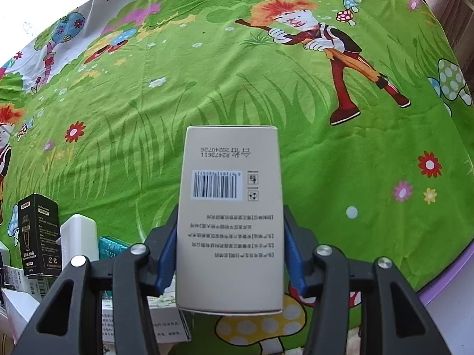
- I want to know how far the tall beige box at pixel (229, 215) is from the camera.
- 96 millimetres.
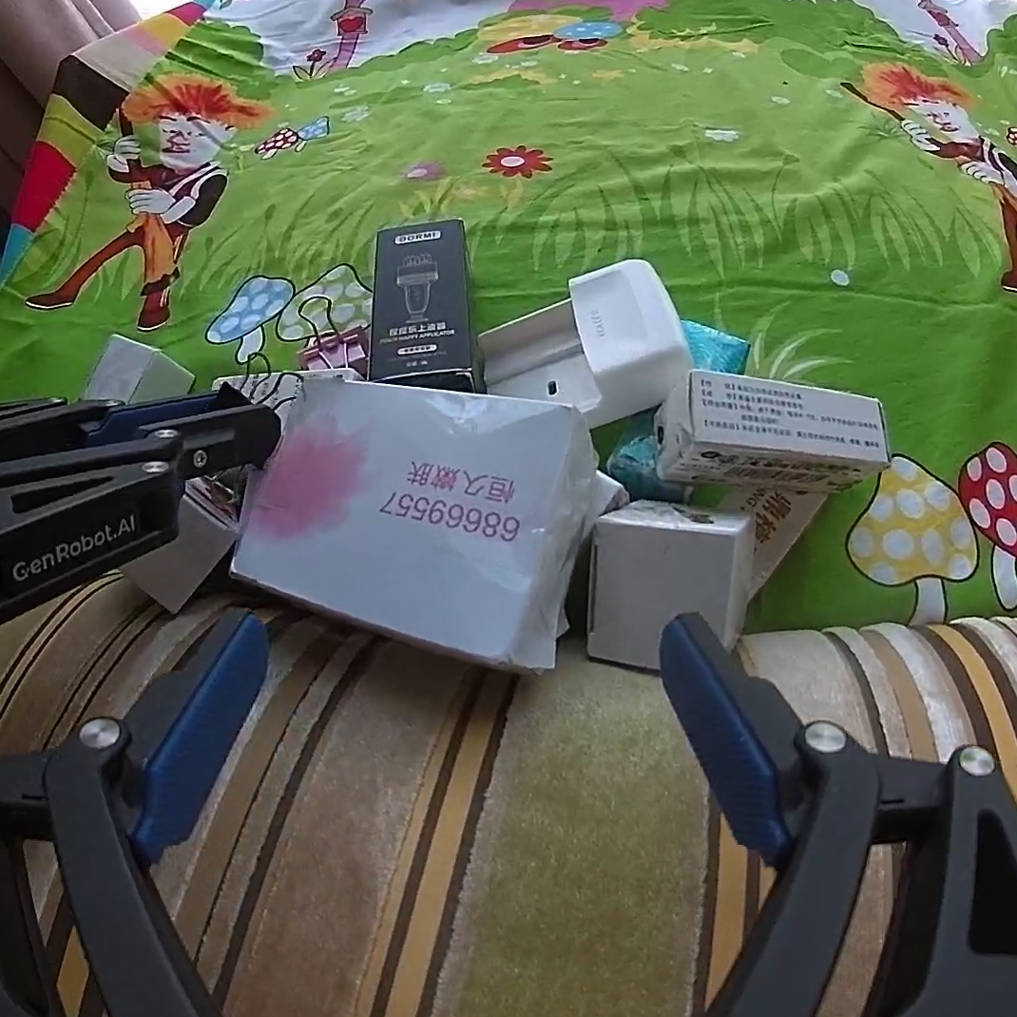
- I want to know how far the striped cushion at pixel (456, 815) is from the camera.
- 115 millimetres.
